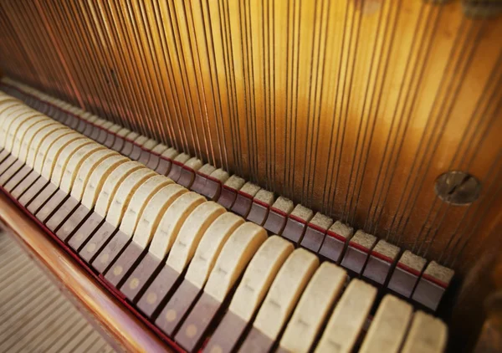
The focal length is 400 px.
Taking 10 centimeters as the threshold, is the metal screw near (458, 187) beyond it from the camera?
Yes
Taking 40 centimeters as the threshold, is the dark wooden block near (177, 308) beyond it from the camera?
No
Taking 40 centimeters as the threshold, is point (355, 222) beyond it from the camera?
No
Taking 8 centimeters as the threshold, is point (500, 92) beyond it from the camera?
Yes
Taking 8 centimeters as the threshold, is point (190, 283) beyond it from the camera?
Yes
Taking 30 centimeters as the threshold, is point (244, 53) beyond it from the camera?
No
